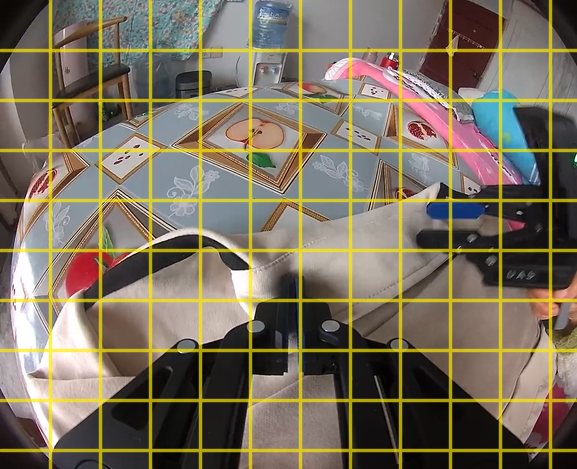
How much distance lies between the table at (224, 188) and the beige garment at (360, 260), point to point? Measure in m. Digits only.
0.124

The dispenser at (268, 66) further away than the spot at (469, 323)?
Yes

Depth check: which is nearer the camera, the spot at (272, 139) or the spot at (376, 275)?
spot at (376, 275)

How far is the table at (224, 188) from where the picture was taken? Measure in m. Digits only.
0.181

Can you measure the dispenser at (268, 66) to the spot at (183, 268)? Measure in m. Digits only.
1.664

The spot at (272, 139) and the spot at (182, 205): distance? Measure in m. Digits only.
0.130

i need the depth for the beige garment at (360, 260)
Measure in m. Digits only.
0.134

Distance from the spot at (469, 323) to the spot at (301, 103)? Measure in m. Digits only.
0.358

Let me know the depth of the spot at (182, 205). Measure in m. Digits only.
0.162

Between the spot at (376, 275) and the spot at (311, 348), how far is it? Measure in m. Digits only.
0.077

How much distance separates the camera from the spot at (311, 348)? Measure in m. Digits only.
0.072

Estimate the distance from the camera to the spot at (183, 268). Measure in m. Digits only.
0.117

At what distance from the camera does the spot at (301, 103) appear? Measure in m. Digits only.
0.312

